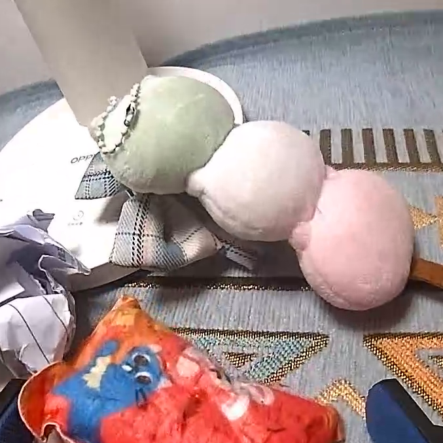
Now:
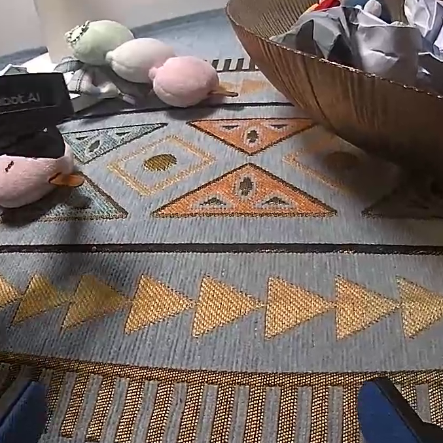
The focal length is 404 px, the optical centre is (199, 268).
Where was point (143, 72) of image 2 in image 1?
[279, 233]
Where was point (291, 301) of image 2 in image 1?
out of view
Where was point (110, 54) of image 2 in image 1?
[198, 180]
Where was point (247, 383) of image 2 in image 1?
out of view
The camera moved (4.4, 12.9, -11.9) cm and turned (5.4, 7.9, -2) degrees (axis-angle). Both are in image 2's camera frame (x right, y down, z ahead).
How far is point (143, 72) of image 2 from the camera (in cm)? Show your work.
In image 1: (279, 233)
Lens distortion: too large to triangulate
Depth by eye ≈ 24.1 cm
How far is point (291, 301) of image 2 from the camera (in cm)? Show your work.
In image 1: out of view, so can't triangulate
Depth by eye ≈ 15.0 cm
